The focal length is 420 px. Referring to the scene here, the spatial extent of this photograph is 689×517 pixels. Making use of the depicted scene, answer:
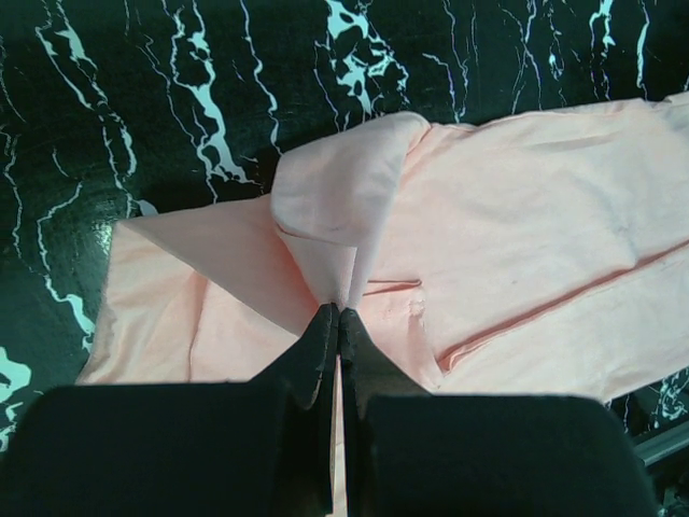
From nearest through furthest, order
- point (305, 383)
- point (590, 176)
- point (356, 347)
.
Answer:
point (305, 383) → point (356, 347) → point (590, 176)

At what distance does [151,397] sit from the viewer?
0.03 m

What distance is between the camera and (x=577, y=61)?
329 millimetres

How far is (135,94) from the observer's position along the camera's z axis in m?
0.24

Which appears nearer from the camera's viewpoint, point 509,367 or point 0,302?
point 0,302

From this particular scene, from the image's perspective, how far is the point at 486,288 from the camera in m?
0.35

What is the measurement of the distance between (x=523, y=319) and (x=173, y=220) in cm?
30.2

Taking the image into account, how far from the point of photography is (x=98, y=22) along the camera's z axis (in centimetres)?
22.6

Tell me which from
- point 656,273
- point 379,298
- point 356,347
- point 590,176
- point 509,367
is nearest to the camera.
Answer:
point 356,347

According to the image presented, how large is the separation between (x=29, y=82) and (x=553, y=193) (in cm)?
37.1

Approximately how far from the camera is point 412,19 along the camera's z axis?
280 millimetres

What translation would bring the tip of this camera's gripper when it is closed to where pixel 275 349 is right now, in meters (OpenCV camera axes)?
(-0.050, 0.044, 0.156)

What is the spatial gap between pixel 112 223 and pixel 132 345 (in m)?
0.08

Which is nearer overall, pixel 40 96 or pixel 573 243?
pixel 40 96

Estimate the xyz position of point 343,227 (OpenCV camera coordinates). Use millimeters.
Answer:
(-1, -18, 221)

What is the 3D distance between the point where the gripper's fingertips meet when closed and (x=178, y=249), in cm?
13.4

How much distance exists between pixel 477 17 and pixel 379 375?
0.30 metres

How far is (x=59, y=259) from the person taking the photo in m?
0.25

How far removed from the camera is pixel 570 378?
0.41 m

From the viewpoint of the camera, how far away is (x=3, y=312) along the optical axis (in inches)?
9.71

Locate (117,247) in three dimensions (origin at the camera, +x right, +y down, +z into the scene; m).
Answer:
(-0.138, -0.009, 0.253)

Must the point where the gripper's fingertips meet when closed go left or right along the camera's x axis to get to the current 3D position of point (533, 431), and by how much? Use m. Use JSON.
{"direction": "right", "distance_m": 0.016}

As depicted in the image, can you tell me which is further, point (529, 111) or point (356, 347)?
point (529, 111)

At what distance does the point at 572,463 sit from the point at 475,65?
32.4 centimetres

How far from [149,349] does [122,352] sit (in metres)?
0.02

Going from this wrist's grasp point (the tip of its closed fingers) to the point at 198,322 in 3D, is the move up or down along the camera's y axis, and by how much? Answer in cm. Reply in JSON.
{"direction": "down", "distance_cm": 2.1}

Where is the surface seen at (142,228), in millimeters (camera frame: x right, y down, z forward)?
(-121, -20, 248)
